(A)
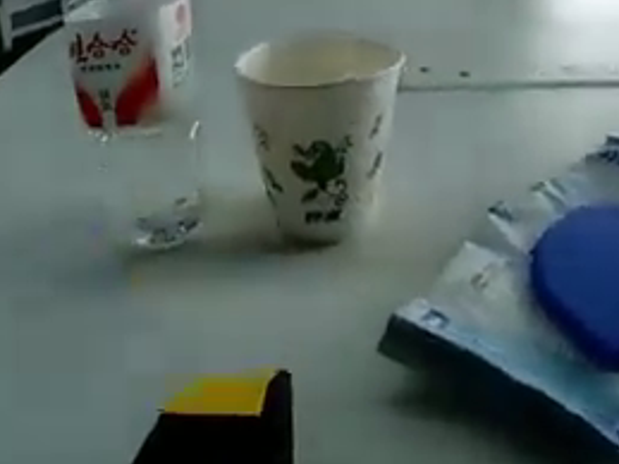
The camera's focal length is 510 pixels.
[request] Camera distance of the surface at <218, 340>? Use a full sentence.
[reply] From the look of it, the surface at <218, 340> is 196 mm from the camera.
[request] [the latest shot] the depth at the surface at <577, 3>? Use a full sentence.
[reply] The surface at <577, 3> is at a depth of 684 mm.
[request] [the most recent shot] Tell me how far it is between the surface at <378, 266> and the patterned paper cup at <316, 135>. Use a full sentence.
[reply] Going straight from the surface at <378, 266> to the patterned paper cup at <316, 135> covers 65 mm.
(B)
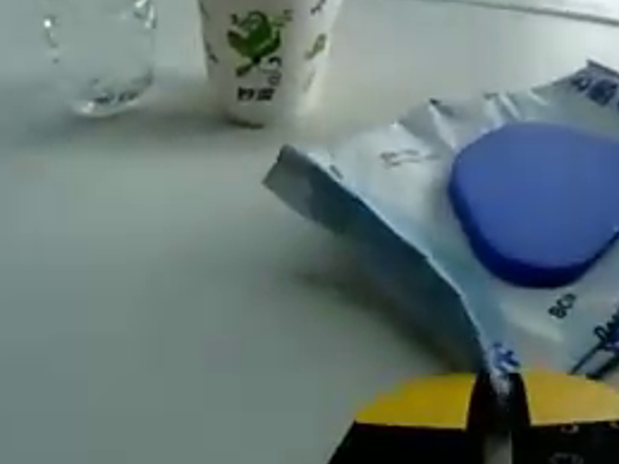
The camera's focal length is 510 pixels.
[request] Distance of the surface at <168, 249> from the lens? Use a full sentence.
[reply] The distance between the lens and the surface at <168, 249> is 175 mm.
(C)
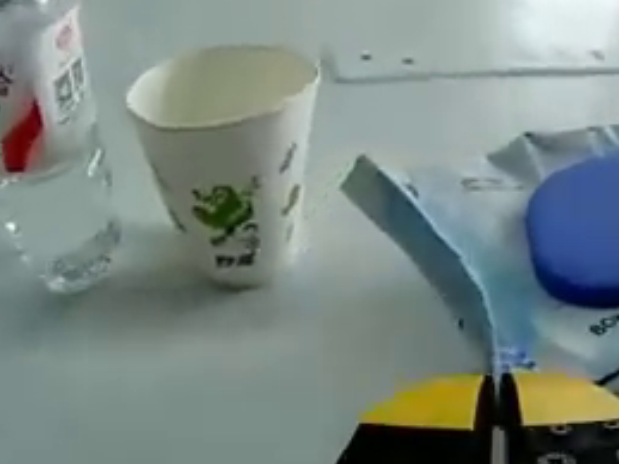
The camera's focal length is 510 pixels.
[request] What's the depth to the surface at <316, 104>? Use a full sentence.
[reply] The surface at <316, 104> appears at a camera distance of 335 mm.
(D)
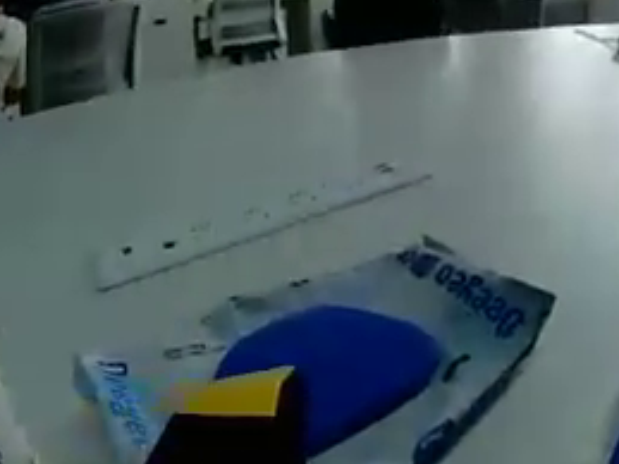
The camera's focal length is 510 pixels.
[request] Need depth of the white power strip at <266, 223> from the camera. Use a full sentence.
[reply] The camera is separated from the white power strip at <266, 223> by 378 mm.
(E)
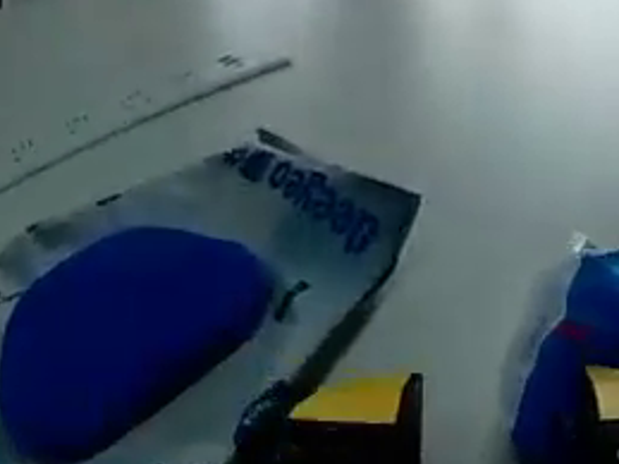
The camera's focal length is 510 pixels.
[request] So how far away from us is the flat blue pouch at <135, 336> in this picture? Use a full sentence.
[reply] Measured from the camera, the flat blue pouch at <135, 336> is 158 mm away.
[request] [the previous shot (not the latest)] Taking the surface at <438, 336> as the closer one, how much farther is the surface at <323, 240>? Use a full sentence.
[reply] The distance from the camera to the surface at <323, 240> minus the distance to the surface at <438, 336> comes out to 109 mm.
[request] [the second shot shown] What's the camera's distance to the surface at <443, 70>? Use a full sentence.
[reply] The range from the camera to the surface at <443, 70> is 270 mm.
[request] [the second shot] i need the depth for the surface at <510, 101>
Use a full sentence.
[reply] The surface at <510, 101> is at a depth of 224 mm.
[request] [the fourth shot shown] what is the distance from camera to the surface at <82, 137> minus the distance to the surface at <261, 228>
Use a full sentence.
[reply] Taking the surface at <261, 228> as the reference, the surface at <82, 137> is farther away by 244 mm.
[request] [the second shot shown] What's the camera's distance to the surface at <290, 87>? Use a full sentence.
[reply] Along the camera's viewing axis, the surface at <290, 87> is 215 mm out.
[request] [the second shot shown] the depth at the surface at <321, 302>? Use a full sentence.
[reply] The estimated depth of the surface at <321, 302> from the camera is 160 mm.
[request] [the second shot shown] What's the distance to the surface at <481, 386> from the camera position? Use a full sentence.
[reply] In camera coordinates, the surface at <481, 386> has a depth of 112 mm.
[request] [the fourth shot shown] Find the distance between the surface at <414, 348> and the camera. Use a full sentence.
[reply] Looking through the camera, the surface at <414, 348> is about 232 mm away.
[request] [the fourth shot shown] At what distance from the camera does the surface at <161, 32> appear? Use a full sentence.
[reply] Seen from the camera, the surface at <161, 32> lies at a depth of 2707 mm.
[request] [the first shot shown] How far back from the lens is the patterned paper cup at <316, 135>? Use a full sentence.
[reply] Relative to the camera, the patterned paper cup at <316, 135> sits at a depth of 200 mm.
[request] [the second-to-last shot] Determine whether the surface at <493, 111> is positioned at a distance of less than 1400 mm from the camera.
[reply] yes
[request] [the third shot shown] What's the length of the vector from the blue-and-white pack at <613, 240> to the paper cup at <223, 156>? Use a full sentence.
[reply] The blue-and-white pack at <613, 240> and the paper cup at <223, 156> are 137 mm apart.
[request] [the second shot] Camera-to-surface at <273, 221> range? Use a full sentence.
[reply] Looking through the camera, the surface at <273, 221> is about 185 mm away.
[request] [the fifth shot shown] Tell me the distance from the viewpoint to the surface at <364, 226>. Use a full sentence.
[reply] In camera coordinates, the surface at <364, 226> has a depth of 187 mm.
